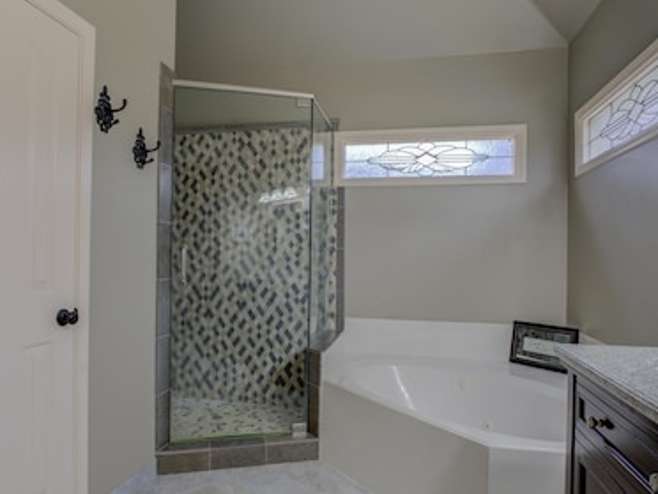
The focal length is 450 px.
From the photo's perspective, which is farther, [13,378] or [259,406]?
[259,406]

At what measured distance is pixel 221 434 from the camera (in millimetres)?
2422

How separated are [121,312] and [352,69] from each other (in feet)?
7.65

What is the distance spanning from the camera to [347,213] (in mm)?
3242

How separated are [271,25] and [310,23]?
0.91ft

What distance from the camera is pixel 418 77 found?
3.18 m

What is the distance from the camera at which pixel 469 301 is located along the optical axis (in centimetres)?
306

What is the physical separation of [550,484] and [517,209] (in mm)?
1845

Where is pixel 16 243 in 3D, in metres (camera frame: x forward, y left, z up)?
(1.41, 1.01, 0.01)

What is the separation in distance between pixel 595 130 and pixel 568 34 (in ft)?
2.40

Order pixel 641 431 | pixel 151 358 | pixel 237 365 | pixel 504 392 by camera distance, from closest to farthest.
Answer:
pixel 641 431
pixel 151 358
pixel 504 392
pixel 237 365

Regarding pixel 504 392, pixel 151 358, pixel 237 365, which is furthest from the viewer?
pixel 237 365

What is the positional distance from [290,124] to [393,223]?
39.0 inches

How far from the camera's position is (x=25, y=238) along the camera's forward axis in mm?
1439

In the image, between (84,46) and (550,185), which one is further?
(550,185)

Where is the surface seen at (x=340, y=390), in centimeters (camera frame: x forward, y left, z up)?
(235, -6, -76)

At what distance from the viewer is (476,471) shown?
1698mm

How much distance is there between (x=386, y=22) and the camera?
3.00 meters

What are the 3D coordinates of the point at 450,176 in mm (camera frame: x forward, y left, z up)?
(3111, -825, 484)

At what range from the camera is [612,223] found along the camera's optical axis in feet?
7.61

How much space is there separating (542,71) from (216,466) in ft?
10.2

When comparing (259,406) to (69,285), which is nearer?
(69,285)

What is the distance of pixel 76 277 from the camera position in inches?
64.6
